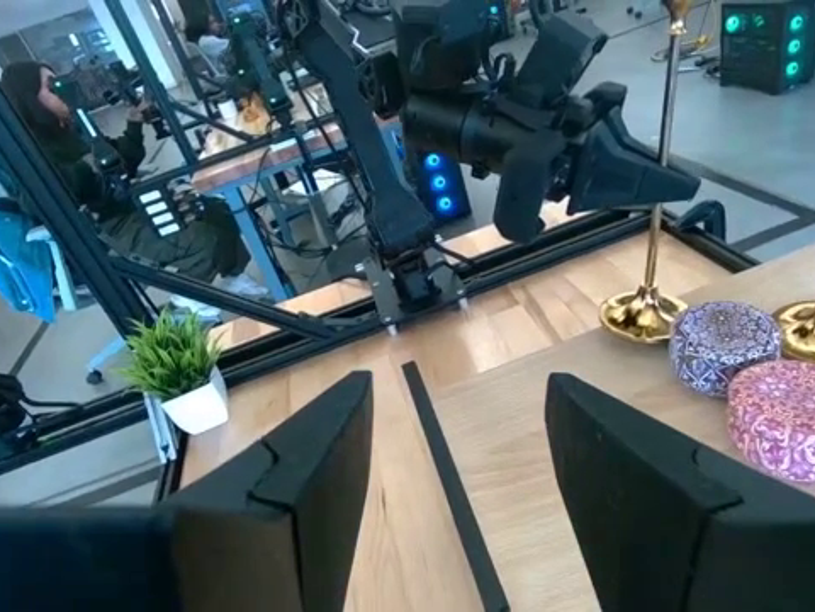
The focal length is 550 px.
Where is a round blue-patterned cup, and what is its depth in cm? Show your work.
Position in the image: (727, 339)
Opposite edges: (675, 374), (764, 311)
Apparent size = √((764 - 675)² + (374 - 311)²) = 109 px
Physical size ≈ 6.9 cm
Depth = focal length · physical size / apparent size = 550 · 6.9 / 109 = 34.8 cm
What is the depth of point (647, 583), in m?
0.070
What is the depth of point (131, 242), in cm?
207.6
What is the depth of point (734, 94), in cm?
329.4
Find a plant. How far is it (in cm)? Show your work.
Position in the image: (175, 356)
Opposite edges: (130, 338), (212, 371)
Apparent size = √((212 - 130)² + (371 - 338)²) = 88 px
Physical size ≈ 10.1 cm
Depth = focal length · physical size / apparent size = 550 · 10.1 / 88 = 63.1 cm
